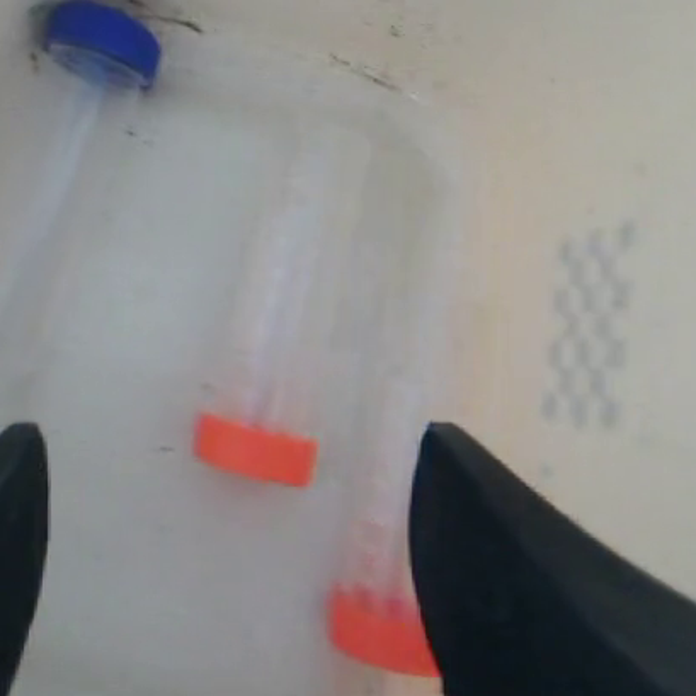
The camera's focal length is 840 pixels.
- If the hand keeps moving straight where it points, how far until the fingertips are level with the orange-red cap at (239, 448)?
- 11.2 centimeters
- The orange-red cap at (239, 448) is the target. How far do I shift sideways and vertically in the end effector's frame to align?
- 0.2 centimeters to the right, then 6.7 centimeters down
